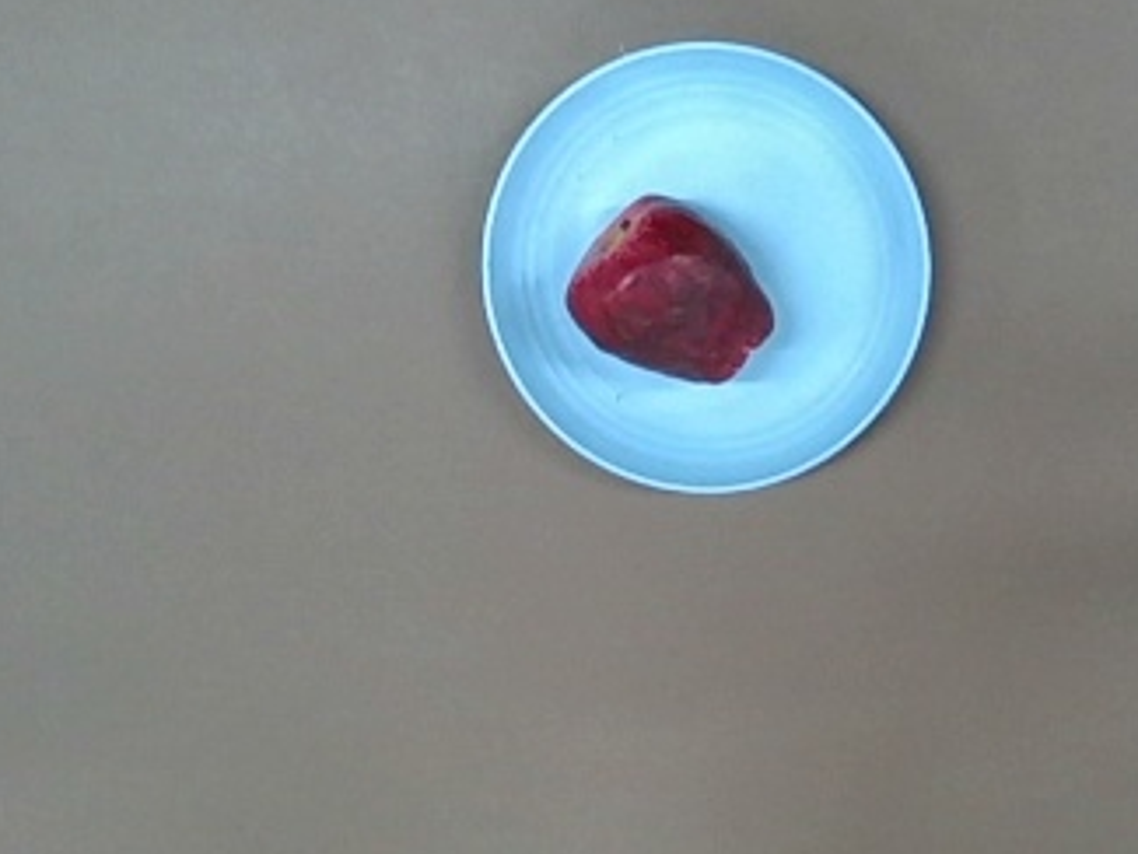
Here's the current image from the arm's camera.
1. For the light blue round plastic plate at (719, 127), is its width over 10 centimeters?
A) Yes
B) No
A) Yes
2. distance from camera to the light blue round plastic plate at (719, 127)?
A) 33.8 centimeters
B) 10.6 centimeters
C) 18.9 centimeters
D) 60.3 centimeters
D) 60.3 centimeters
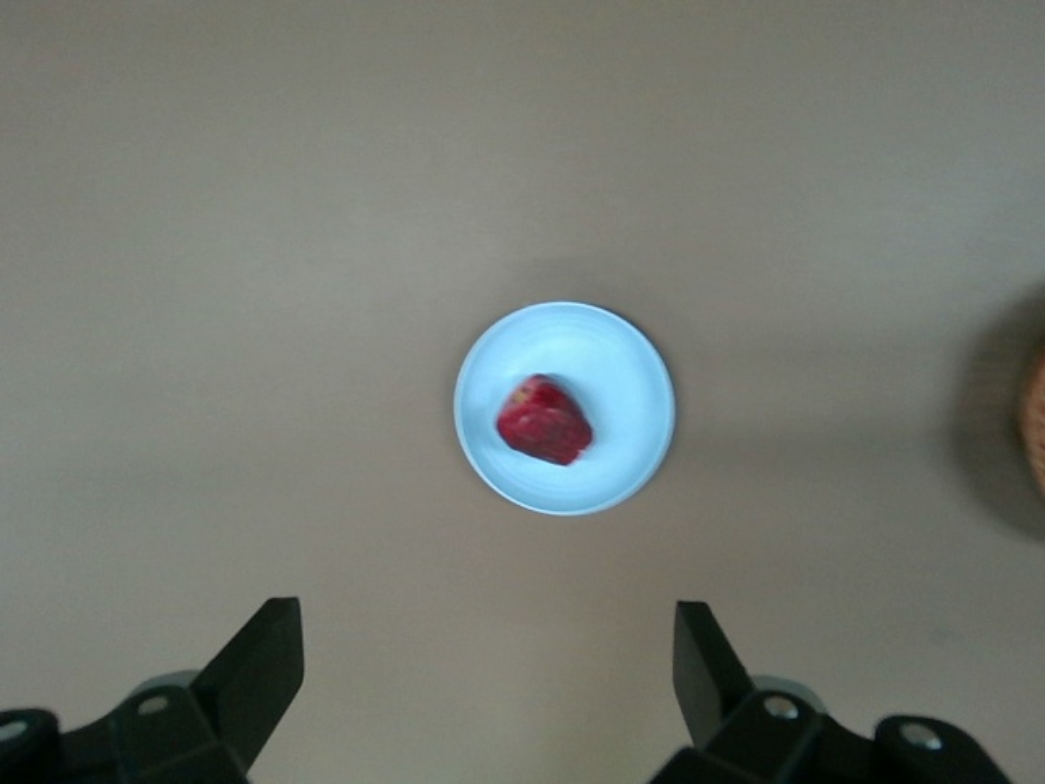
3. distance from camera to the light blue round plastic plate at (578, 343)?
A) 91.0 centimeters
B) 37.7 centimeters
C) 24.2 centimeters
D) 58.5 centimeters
D) 58.5 centimeters
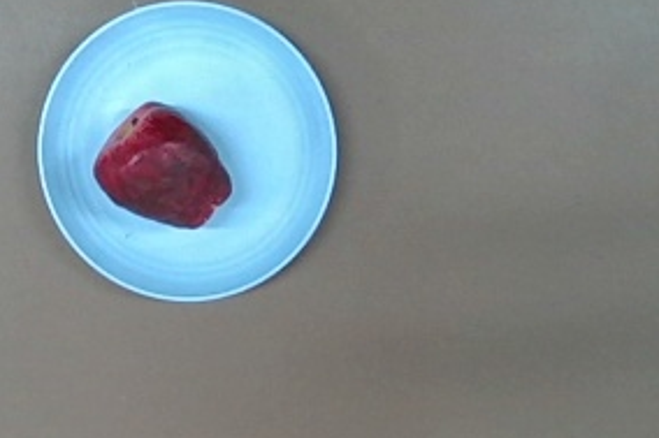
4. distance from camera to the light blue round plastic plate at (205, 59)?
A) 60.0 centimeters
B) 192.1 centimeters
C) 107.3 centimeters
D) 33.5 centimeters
A) 60.0 centimeters
